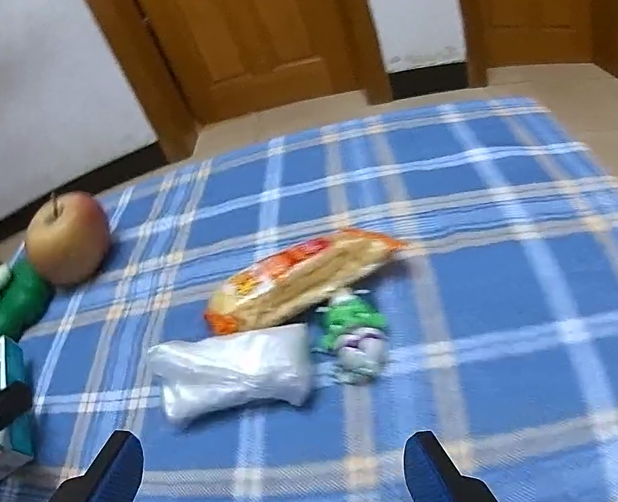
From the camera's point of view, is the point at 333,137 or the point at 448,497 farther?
the point at 333,137

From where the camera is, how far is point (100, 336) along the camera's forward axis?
0.24 m

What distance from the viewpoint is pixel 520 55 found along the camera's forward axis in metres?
1.71

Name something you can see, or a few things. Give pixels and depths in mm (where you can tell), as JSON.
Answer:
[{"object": "crumpled clear plastic bag", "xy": [236, 371]}, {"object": "orange snack wrapper", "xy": [294, 283], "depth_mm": 192}, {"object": "small green-and-white wrapper", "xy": [355, 330], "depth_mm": 172}]

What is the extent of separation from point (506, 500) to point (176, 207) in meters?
0.30

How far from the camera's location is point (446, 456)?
0.09 metres

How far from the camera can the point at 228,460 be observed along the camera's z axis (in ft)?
0.52

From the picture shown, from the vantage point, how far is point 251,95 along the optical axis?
1.86 metres

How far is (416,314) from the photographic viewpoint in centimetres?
19.1

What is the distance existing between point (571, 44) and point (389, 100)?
1.10m

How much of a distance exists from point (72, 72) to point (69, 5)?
301 mm

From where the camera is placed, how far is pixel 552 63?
1.74 m

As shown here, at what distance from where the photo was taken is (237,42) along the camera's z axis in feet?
5.54

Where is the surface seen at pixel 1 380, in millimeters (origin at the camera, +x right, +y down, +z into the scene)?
(-184, 70, 193)

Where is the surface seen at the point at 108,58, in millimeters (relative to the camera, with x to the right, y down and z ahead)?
(-759, -804, 1411)

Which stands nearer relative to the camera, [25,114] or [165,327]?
[165,327]

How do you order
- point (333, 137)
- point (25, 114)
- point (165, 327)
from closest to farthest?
point (165, 327) → point (333, 137) → point (25, 114)

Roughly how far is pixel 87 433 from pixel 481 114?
14.33 inches
